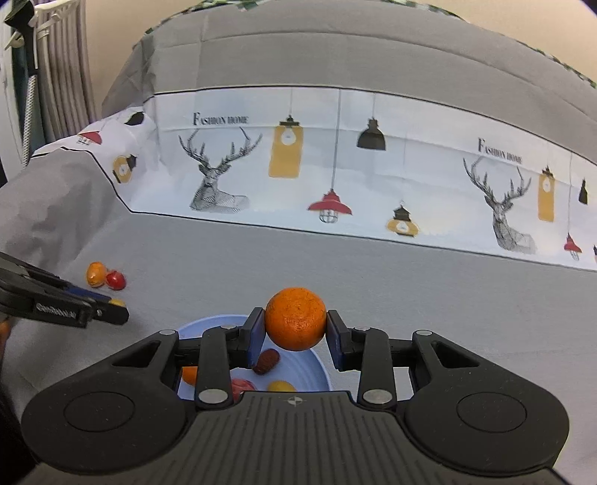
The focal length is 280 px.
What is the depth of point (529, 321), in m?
0.308
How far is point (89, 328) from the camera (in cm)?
29.5
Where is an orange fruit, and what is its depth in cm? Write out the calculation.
Pixel: (295, 312)
Edges: (295, 287), (295, 350)
Span in pixels = 350 − 287 = 63 px
True span ≈ 3.3 cm
Distance from the camera = focal length × true span / span in pixels = 280 × 3.3 / 63 = 14.7 cm
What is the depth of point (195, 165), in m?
0.570
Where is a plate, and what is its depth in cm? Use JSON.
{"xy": [301, 369], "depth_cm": 27.0}
